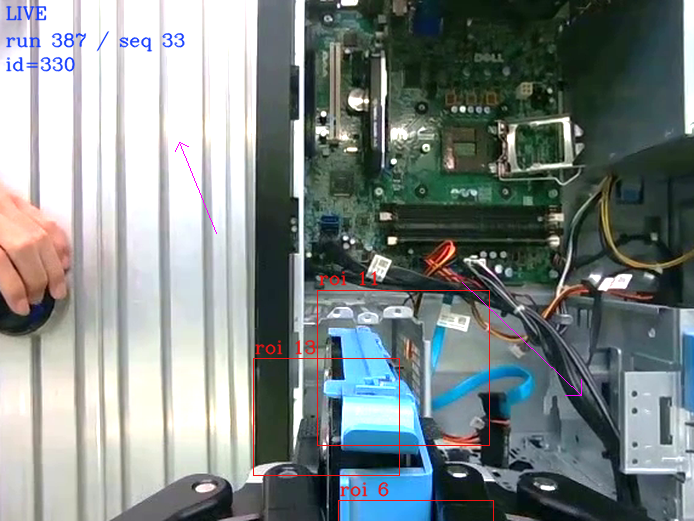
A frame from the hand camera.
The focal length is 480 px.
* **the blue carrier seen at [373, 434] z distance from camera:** 0.108 m
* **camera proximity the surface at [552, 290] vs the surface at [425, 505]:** The surface at [425, 505]
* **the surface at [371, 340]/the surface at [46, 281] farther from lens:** The surface at [46, 281]
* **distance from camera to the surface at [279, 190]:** 0.267 m
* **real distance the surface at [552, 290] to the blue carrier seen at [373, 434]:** 0.375 m
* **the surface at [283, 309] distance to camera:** 0.267 m
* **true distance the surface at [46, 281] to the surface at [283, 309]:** 0.251 m
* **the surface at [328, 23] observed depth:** 0.427 m
